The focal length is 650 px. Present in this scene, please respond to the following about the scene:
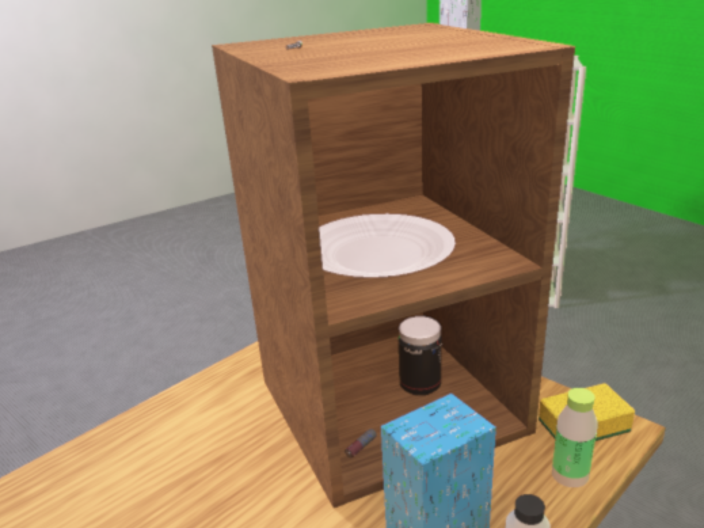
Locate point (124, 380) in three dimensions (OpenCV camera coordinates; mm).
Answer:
(-781, 402, 2237)

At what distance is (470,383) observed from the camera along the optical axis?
3.127 ft

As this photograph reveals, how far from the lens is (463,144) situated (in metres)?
0.859

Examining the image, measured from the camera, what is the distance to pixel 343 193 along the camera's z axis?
0.946 m

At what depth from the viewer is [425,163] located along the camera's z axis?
3.178 ft

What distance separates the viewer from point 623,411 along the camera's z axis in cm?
83.8

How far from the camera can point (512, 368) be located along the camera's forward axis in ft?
2.821

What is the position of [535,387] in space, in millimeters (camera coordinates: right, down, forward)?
(239, 160, 828)

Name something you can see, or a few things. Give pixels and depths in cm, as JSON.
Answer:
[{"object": "plate", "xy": [383, 244], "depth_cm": 82.8}, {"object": "bottle", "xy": [575, 439], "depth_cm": 74.0}, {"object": "box", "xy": [437, 479], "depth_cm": 63.1}, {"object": "jar", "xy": [419, 356], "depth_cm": 89.7}]

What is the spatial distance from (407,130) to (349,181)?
0.111m

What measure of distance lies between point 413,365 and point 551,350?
1.473m

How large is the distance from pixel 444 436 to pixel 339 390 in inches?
13.13

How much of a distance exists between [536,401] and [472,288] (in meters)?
0.222

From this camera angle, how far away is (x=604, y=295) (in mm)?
2570

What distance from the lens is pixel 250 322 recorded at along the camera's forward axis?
8.357ft
